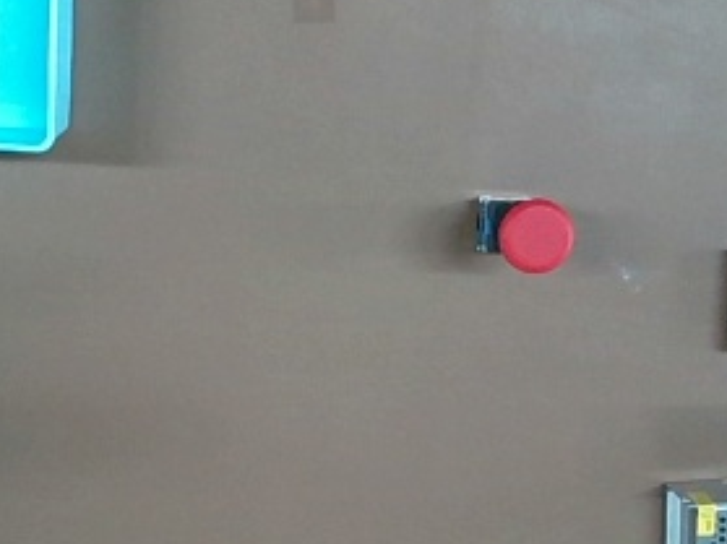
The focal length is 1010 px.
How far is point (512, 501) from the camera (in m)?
0.62
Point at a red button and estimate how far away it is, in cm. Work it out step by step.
Position in the image: (535, 238)
Edge pixels: (498, 235), (574, 235)
Size in pixels = 574 - 498 = 76 px
Real size ≈ 3.9 cm
Distance from the camera = focal length * real size / size in pixels = 1010 * 3.9 / 76 = 51.8 cm
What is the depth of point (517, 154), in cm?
58.8
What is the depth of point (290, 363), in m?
0.60
